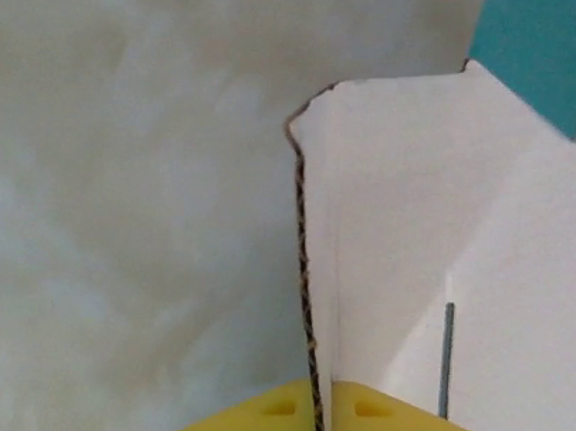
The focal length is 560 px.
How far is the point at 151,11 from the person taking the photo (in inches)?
8.58

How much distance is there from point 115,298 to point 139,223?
0.027m

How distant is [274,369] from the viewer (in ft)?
0.652

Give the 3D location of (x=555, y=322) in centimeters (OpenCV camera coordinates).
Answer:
(10.5, 4.2, 21.0)

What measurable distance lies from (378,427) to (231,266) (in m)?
0.133

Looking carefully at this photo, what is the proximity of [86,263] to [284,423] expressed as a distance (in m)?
0.131

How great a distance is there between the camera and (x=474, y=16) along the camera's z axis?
26.8 cm

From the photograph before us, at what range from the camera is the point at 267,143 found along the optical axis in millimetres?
219

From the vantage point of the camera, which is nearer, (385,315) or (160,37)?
(385,315)

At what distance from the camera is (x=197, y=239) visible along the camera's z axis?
0.202 m

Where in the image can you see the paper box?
(541,333)

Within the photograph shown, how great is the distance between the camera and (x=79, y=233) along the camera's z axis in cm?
19.1

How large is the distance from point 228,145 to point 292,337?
0.077 m

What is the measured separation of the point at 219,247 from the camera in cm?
20.3

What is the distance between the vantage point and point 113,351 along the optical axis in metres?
0.185

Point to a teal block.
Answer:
(554, 16)

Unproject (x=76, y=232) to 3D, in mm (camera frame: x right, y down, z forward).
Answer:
(-71, 6, 191)

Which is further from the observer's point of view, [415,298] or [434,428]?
[415,298]

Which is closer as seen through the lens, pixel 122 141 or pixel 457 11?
pixel 122 141
